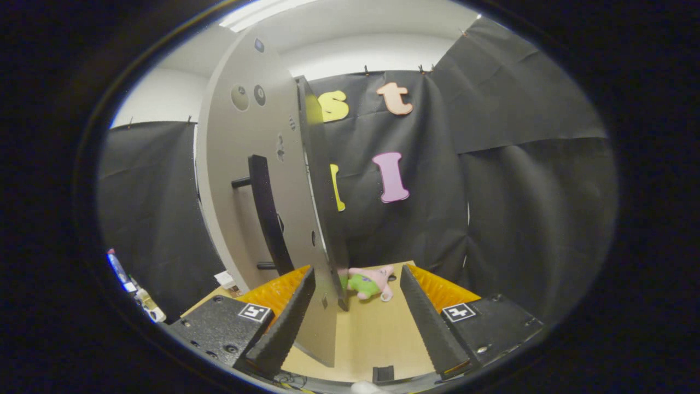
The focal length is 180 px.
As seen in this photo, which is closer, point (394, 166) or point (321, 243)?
point (321, 243)

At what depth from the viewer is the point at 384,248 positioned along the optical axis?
1.086 meters

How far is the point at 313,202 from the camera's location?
1.595 feet

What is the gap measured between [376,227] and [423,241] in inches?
13.21

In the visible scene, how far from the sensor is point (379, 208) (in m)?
1.039

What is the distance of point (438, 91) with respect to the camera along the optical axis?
2.805 feet

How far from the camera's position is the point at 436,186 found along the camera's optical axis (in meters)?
0.987

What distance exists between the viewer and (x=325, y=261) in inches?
20.10

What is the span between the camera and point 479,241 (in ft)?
2.784

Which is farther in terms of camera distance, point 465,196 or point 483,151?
point 465,196

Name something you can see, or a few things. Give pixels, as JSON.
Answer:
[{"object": "light wooden tabletop", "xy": [377, 333]}, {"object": "shoe cabinet door", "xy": [246, 180]}, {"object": "small black block", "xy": [383, 374]}]

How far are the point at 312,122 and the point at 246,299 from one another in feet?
1.815

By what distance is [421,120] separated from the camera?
0.928 metres

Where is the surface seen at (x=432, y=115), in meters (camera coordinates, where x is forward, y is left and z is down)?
(0.921, -0.494, -0.609)

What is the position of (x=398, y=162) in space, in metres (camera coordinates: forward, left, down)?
(0.988, -0.255, -0.247)

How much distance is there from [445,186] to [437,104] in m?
0.619

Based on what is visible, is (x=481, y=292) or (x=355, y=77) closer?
(x=481, y=292)

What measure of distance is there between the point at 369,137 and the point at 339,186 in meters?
0.384
